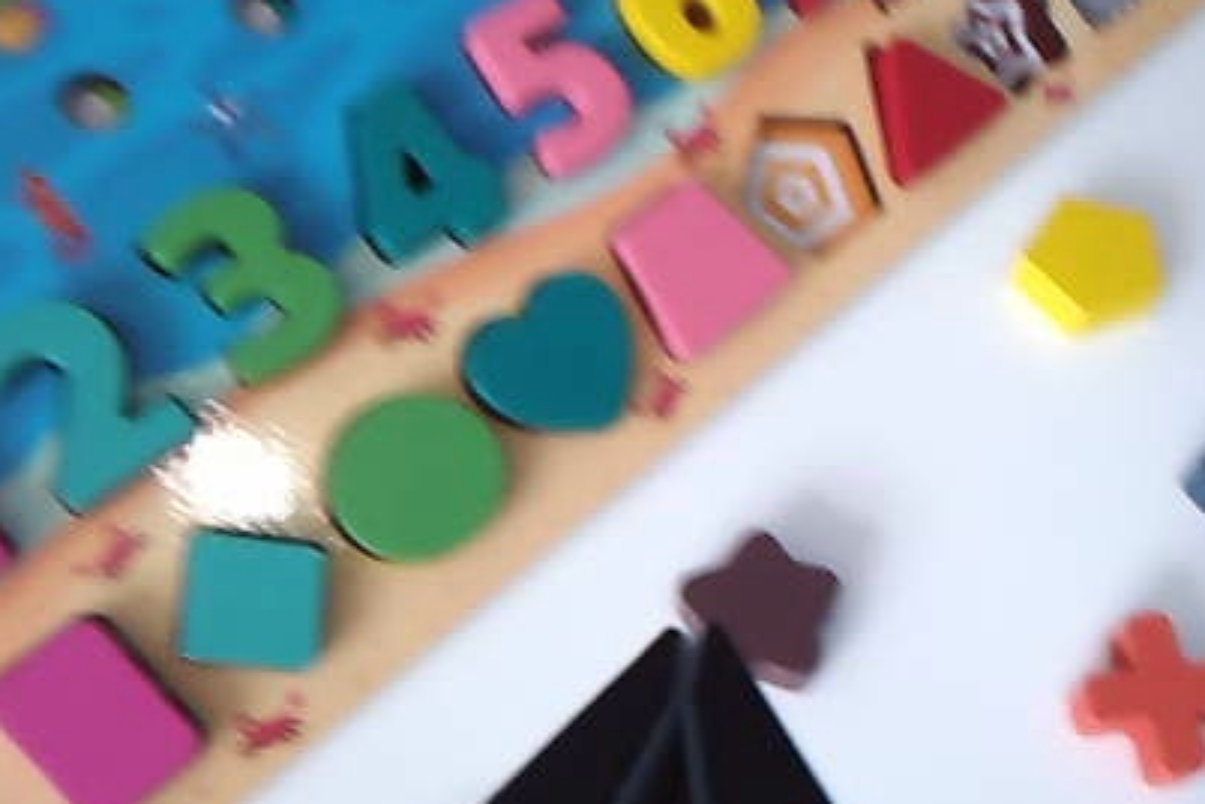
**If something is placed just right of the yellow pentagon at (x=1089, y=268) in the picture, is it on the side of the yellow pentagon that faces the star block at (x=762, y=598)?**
no

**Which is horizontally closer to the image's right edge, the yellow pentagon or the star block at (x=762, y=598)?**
the yellow pentagon

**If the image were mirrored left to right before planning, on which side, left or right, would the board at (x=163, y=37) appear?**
right

